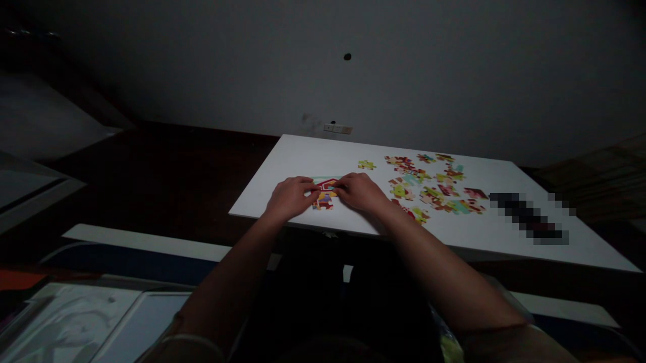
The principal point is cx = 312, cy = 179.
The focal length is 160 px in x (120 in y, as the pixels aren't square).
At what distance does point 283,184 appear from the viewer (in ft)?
1.29

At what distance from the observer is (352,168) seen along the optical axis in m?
0.50

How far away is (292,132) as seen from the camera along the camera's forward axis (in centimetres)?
146.0

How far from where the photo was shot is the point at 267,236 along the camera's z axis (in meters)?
0.29

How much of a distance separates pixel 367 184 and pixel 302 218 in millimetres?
181

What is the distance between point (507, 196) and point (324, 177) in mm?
512

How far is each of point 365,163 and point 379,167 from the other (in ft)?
0.16

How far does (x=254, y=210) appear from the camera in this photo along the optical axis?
0.36 meters

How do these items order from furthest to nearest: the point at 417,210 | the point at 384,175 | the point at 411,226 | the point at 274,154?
the point at 274,154 > the point at 384,175 > the point at 417,210 > the point at 411,226

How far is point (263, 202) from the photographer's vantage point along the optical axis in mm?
381

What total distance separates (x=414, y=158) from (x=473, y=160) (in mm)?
233

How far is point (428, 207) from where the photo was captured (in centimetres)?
40.6

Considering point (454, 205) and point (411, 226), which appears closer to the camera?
point (411, 226)

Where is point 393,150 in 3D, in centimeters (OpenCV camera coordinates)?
(30.6, -14.6, 59.1)

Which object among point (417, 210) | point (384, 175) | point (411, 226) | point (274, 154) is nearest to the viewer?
point (411, 226)

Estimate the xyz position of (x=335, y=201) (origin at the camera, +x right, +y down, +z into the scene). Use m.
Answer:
(0.058, 0.075, 0.399)

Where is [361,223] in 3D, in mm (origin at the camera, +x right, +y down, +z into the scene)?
(112, 134, 361)

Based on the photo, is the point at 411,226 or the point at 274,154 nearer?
the point at 411,226

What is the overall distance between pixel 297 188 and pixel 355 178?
0.453 feet

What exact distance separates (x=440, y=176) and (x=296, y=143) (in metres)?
0.51

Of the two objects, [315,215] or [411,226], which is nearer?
[411,226]

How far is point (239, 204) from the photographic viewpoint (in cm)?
37.8

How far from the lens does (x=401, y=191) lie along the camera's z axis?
0.44 m
